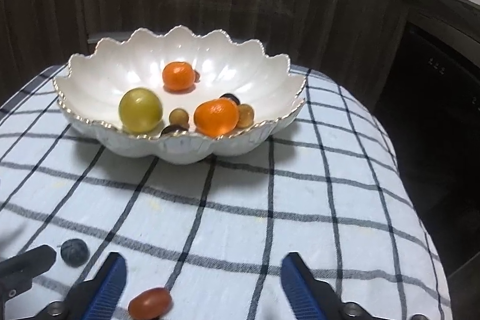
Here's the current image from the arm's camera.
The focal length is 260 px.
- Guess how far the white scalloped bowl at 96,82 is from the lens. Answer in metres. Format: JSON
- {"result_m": 0.310}
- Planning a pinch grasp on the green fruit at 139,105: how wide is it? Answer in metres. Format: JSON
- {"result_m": 0.045}
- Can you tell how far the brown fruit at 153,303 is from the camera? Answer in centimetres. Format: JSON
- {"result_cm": 14.9}
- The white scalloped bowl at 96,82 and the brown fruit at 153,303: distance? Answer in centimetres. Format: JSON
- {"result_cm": 28.5}
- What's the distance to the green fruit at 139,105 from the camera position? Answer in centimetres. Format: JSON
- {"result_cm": 25.0}
